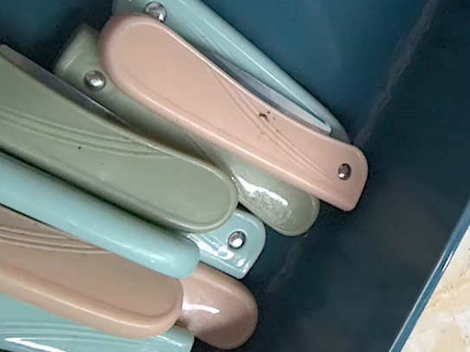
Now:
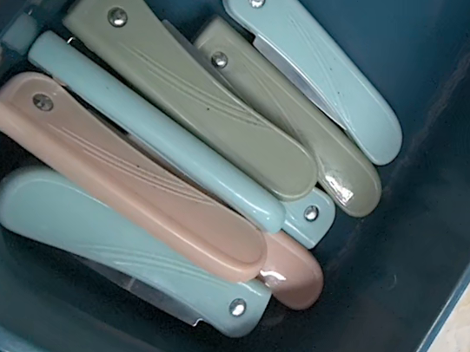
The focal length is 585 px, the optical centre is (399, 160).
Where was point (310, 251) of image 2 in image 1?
[240, 281]
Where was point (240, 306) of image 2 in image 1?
out of view
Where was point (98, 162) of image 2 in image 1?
out of view
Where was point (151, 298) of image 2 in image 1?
out of view
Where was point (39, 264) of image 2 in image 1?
out of view
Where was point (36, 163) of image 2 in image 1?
out of view
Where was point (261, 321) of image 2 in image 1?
out of view
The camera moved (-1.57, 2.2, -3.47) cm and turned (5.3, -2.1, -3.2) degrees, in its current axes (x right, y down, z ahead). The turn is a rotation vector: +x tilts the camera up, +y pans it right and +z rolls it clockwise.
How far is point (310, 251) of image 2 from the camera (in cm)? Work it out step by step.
Same point in image 1: (240, 281)
Lens distortion: small, but non-square pixels can throw off triangulation
Estimated depth ~ 24.9 cm
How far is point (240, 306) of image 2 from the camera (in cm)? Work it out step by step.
Same point in image 1: out of view, so can't triangulate
Estimated depth ~ 21.7 cm
